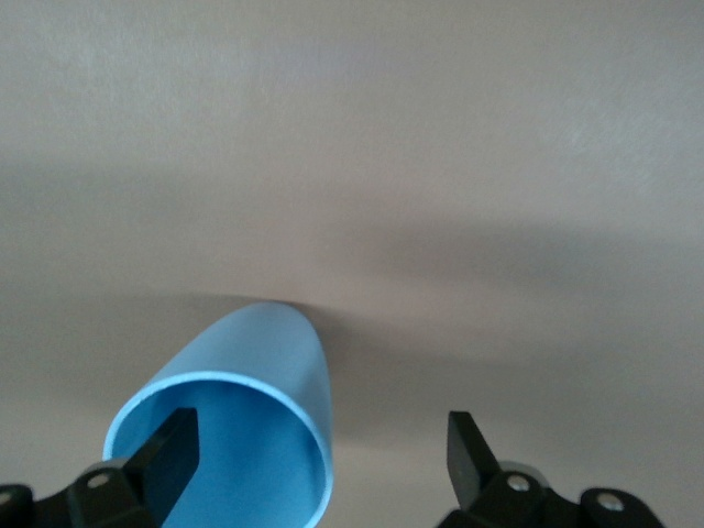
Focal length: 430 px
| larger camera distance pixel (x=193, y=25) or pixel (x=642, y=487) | pixel (x=642, y=487) |
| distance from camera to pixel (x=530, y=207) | 22.5cm |
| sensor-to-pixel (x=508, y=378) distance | 25.1cm |
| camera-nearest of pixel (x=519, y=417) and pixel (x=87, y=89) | pixel (x=87, y=89) |
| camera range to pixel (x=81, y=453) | 26.4cm |
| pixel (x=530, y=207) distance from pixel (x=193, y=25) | 19.2cm |
